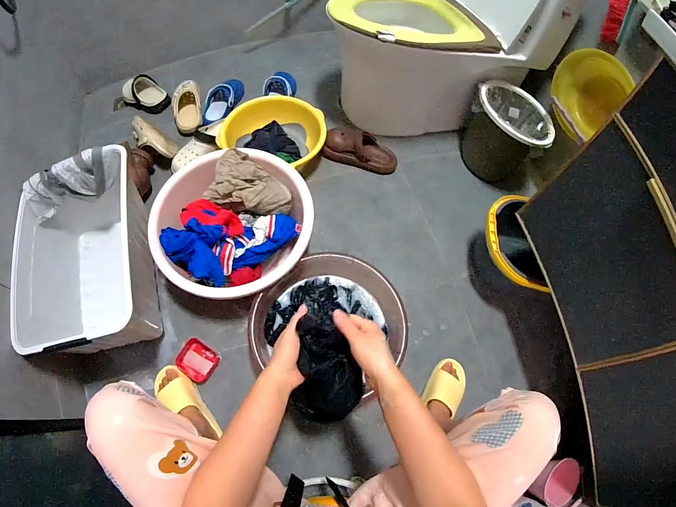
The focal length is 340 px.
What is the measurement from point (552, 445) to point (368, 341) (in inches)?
11.55

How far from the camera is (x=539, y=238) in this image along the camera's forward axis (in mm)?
681

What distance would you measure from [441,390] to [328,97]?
38.68 inches

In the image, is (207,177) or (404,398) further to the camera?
(207,177)

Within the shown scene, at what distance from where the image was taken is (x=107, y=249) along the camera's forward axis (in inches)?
33.98

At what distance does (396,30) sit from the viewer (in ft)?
2.24

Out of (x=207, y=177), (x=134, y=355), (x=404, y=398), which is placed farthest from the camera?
(x=207, y=177)

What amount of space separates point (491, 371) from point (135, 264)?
96.9cm

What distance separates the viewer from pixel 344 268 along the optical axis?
799 millimetres

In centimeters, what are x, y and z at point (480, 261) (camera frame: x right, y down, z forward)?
(41.3, 1.8, 92.9)

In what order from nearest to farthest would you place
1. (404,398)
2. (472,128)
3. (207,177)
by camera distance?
(404,398)
(207,177)
(472,128)

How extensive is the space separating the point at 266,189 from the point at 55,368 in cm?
66.7

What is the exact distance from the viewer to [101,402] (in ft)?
0.96

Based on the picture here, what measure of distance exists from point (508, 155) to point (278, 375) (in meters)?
0.89

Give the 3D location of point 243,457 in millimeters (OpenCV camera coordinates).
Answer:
(-108, 244, 346)

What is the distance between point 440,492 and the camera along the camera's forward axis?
1.006ft

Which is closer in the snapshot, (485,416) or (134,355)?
(485,416)

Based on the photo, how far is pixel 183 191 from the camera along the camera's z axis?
2.543ft

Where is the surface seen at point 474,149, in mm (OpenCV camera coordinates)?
(439, -334, 994)

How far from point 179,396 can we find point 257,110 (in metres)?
0.81

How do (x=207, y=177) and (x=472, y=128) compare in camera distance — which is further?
(x=472, y=128)

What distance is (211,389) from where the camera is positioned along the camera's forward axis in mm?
716

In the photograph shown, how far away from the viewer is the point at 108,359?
26.21 inches
